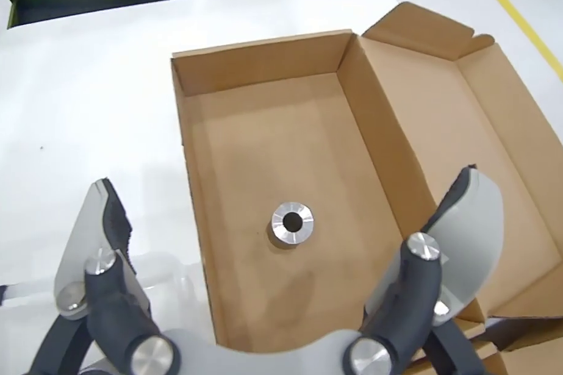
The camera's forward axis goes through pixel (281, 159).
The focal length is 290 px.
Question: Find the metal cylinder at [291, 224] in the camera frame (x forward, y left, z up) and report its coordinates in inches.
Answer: (10.2, -0.5, -2.4)

